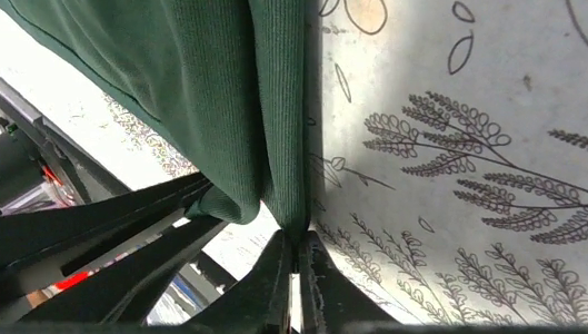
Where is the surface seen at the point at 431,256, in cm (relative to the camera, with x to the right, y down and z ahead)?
(3.2, 2.1, 11.1)

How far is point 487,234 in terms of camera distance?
0.093 m

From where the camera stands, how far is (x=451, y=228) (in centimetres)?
9.9

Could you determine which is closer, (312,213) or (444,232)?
(444,232)

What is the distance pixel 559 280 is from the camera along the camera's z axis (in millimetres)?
86

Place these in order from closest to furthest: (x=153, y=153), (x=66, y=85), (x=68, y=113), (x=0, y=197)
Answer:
(x=153, y=153)
(x=66, y=85)
(x=68, y=113)
(x=0, y=197)

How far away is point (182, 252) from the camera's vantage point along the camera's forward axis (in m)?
0.139

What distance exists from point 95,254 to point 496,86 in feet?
0.405

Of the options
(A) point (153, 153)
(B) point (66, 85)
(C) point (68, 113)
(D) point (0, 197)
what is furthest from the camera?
(D) point (0, 197)

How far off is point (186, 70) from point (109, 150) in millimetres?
186

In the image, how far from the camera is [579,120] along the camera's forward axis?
6.6 centimetres

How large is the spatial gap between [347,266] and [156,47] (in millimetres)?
89

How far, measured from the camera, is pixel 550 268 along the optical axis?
8.6 centimetres

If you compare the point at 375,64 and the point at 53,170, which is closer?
the point at 375,64

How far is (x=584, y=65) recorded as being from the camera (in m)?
0.062

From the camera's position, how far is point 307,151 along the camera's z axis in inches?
4.92

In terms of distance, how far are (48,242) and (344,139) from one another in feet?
0.253

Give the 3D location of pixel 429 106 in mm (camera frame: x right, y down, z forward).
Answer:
(24, -11, 85)

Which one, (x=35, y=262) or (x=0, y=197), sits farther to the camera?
(x=0, y=197)

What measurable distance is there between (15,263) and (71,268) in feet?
0.102

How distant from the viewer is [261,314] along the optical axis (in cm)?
8.1

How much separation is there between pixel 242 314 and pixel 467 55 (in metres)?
0.055

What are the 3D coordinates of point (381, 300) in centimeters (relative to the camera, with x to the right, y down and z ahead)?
(2.6, 4.0, 14.2)
